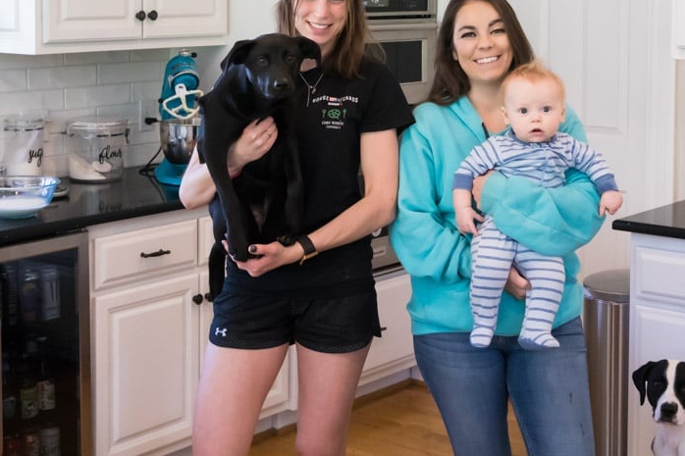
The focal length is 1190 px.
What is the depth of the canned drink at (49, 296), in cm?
335.4
